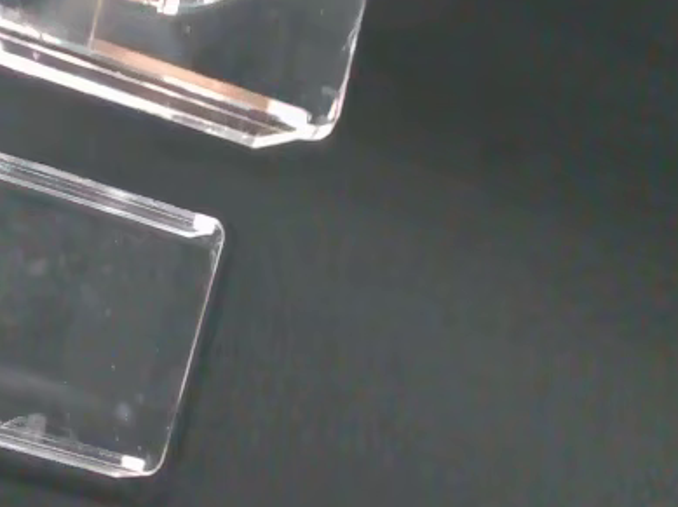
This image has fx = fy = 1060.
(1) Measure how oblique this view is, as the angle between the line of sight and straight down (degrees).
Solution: 32 deg
